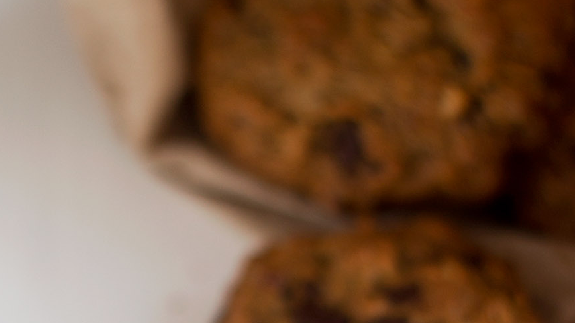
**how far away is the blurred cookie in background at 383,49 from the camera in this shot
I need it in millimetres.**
457 millimetres

